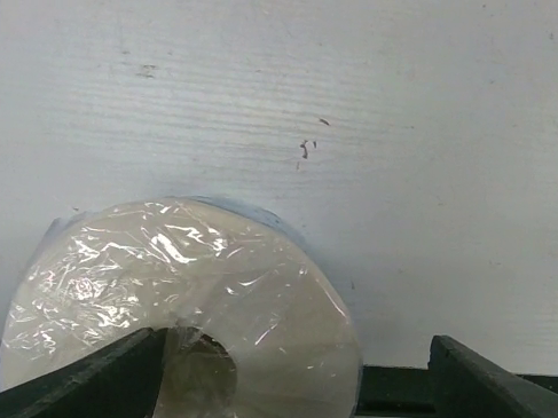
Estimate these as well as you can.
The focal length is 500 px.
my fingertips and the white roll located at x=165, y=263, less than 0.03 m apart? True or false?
false
